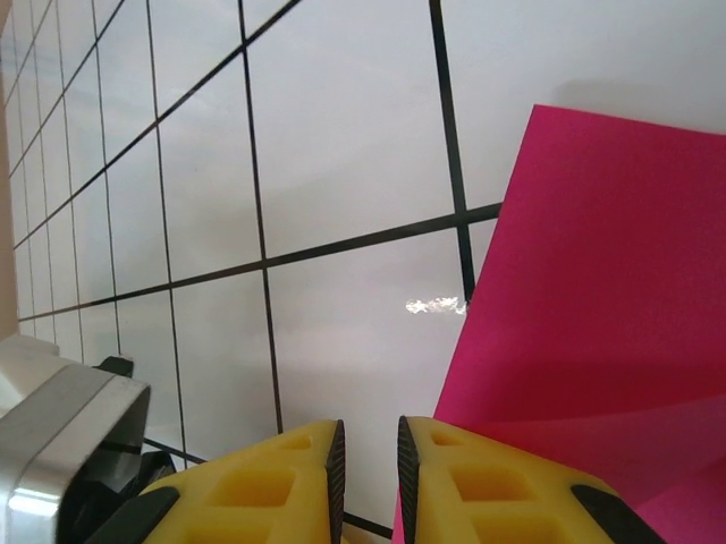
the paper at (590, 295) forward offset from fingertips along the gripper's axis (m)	0.027
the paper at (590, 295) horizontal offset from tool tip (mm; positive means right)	53
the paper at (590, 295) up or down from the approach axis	up
